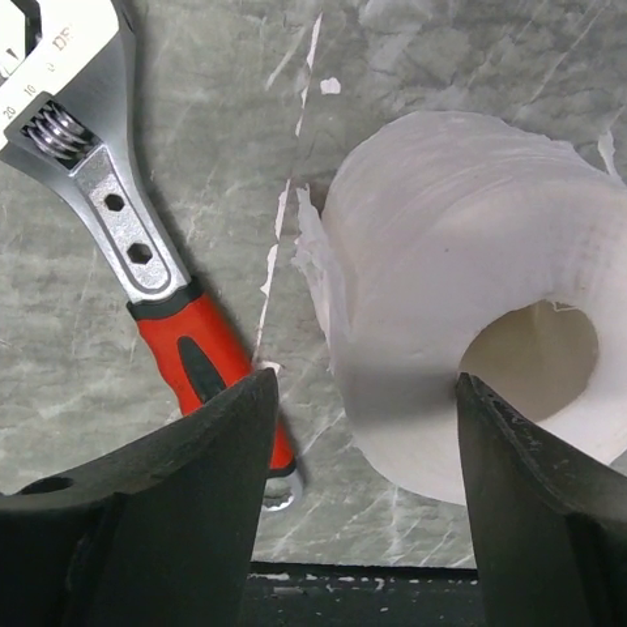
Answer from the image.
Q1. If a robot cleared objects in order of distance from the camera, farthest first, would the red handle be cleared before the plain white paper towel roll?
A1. Yes.

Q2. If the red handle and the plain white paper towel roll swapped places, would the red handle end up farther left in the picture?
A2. No.

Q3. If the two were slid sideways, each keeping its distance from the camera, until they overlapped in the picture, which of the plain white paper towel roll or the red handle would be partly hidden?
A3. The red handle.

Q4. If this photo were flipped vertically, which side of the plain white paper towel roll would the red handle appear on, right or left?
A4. Left.

